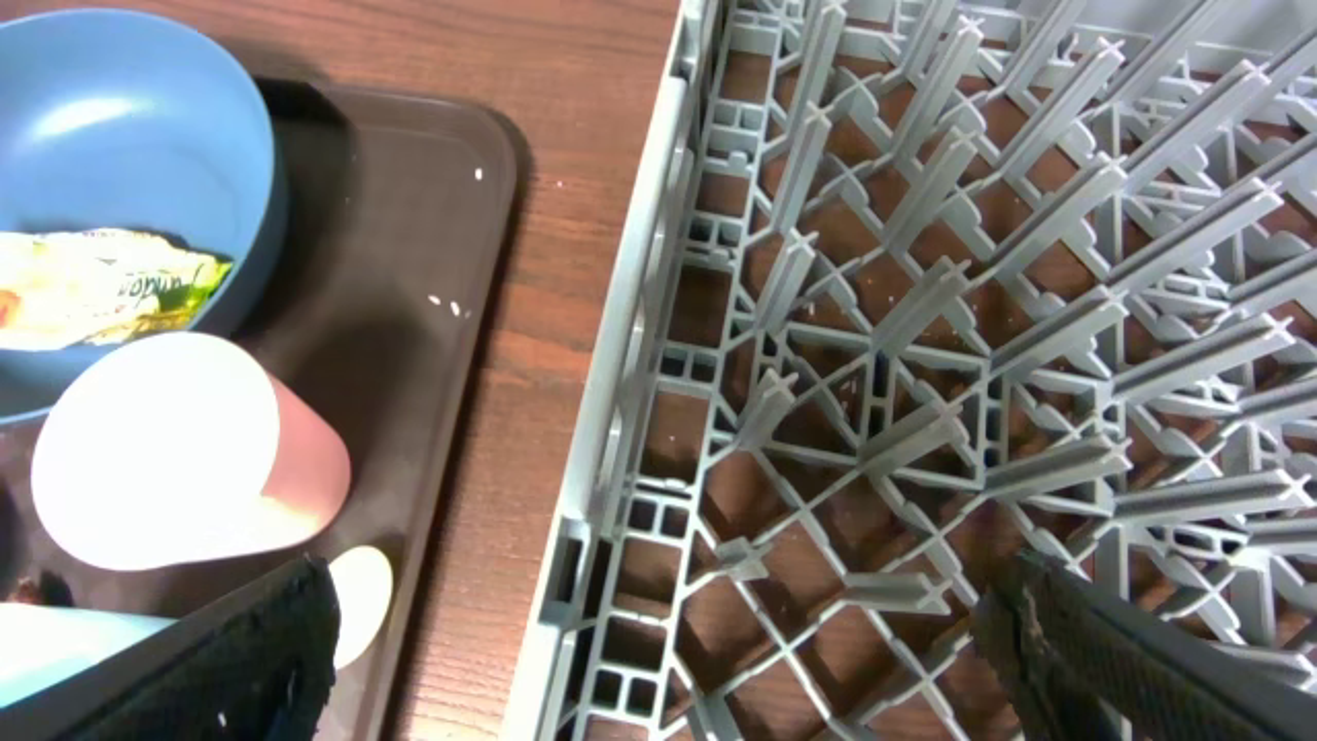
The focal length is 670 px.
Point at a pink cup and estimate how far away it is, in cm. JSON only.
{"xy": [194, 470], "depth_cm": 20.8}
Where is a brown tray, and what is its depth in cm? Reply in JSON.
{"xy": [396, 219], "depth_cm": 33.4}
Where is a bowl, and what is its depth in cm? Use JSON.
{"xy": [138, 151], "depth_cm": 34.1}
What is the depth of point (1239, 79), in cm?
25.2
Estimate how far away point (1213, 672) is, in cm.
6.2
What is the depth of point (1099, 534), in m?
0.271
